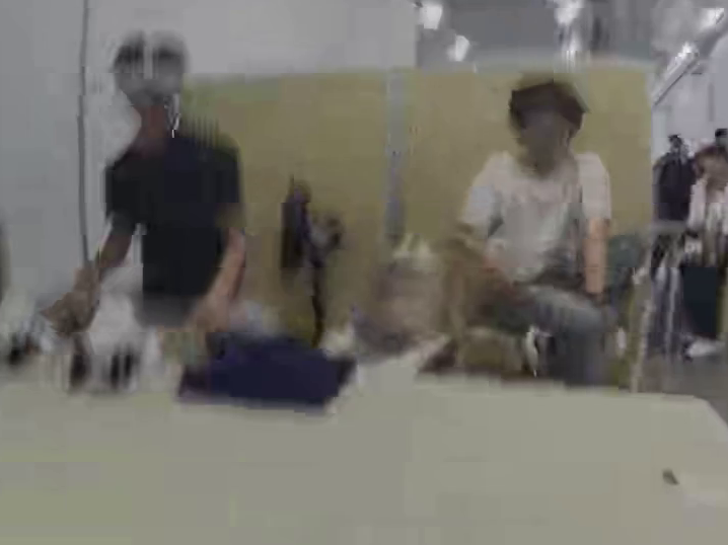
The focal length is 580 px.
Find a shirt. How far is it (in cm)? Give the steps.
Position in the image: (528, 216)
Opposite edges: (460, 216), (609, 218)
Size in the image = √((609 - 460)² + (218 - 216)²) = 149 px
Real size ≈ 47.6 cm
Distance from the camera = focal length · real size / size in the image = 580 · 47.6 / 149 = 185.3 cm
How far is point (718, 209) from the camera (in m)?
2.980
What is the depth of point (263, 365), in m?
1.082
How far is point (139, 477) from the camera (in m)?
0.705
